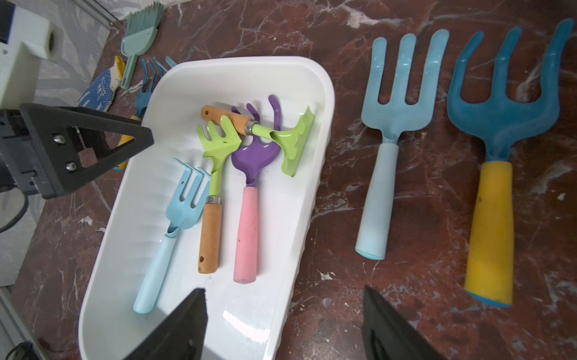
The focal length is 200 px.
[request] Where along the depth axis is the pink handle at (x=247, y=243), counting from the camera? (in cm) No need to be exact.
[reply] 23 cm
[request] Quick one: fingertip distance to the wooden handle at (x=213, y=209)? (in cm) No need to be exact.
[reply] 19 cm
[request] Estimate how far the pink handle at (x=247, y=243) sits to the left or right of the gripper tips. (in cm) No need to be exact.
[reply] Left 4 cm
